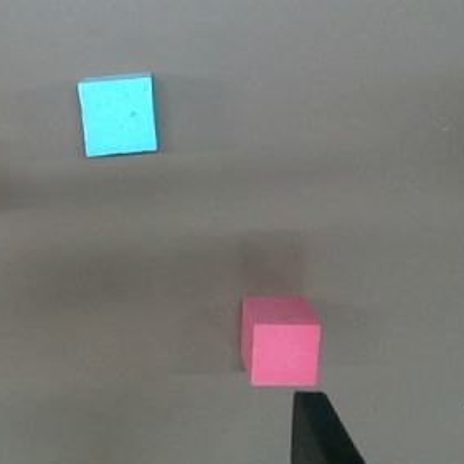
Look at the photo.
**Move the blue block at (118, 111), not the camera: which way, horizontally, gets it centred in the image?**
Right

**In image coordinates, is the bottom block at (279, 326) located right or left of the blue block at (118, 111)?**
Right

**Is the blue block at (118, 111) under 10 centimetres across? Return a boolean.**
True

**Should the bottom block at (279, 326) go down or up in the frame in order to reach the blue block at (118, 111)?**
Up

